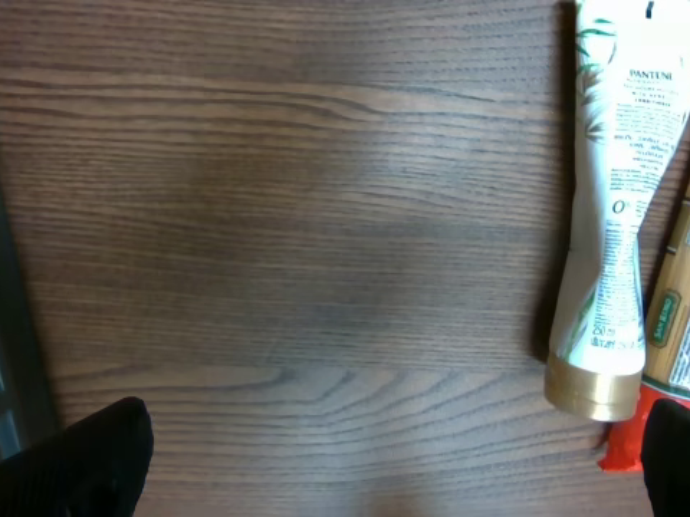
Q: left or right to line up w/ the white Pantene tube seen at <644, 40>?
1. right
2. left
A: 1. right
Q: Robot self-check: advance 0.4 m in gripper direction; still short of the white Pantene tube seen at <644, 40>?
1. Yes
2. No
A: 2. No
